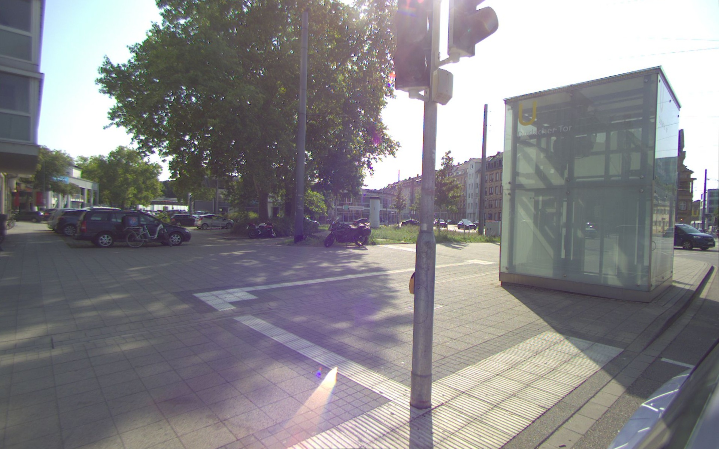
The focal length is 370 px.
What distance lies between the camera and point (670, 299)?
6.77 metres

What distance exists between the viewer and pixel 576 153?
7.60 meters

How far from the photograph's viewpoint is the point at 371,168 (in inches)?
1321

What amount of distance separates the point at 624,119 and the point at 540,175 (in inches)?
69.2

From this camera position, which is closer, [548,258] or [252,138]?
[548,258]

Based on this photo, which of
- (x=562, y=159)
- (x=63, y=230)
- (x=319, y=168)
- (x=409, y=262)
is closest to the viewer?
(x=562, y=159)

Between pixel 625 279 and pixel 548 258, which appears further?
pixel 548 258

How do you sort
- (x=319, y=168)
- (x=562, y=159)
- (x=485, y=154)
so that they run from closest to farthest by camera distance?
(x=562, y=159) → (x=319, y=168) → (x=485, y=154)

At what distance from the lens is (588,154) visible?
7.46m

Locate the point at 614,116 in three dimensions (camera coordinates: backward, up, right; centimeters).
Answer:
(-711, 192, 497)

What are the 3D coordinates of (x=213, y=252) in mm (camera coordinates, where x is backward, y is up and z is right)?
(-12661, -1044, -4804)

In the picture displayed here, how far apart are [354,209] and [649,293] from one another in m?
72.3

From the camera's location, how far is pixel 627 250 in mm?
6984

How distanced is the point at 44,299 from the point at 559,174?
9726 mm

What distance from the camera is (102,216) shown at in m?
15.7

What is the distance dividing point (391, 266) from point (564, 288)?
4589 millimetres

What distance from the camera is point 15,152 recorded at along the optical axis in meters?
12.8

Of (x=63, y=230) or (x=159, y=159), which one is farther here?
(x=159, y=159)

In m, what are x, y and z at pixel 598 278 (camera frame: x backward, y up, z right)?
(-7.32, -1.10, 4.80)

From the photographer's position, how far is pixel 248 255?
11993 millimetres

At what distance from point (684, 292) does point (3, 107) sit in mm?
22189

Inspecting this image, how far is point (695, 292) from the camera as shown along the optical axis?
25.3ft

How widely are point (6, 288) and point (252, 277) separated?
427 cm
